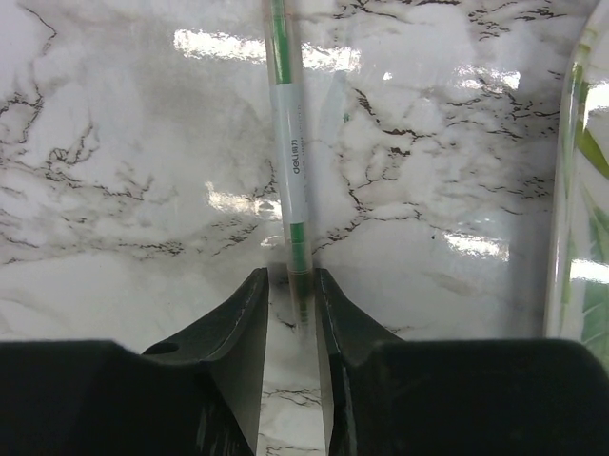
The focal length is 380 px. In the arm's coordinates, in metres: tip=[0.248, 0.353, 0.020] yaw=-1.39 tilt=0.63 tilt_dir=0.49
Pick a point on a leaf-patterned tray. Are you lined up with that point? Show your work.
Leaf-patterned tray: at (563, 190)
Spot straight below the gripper: (293, 277)
Error right in the picture ≈ 0.091 m
Error up in the picture ≈ 0.039 m
Picture right, in the arm's axes = (cos(yaw), sin(yaw)) = (cos(-1.39), sin(-1.39)) = (0.180, -0.984)
Picture up, in the arm's axes = (-sin(yaw), cos(yaw)) = (0.984, 0.180)
Move = error right · picture right + error up · picture up = 0.091 · (0.180, -0.984) + 0.039 · (0.984, 0.180) = (0.055, -0.083) m
Target = tip + move = (0.248, 0.353) + (0.055, -0.083) = (0.303, 0.270) m
Distance to move = √(0.055² + (-0.083)²) = 0.100 m
Lined up (within 0.02 m)? 0.100 ≥ 0.02, so no
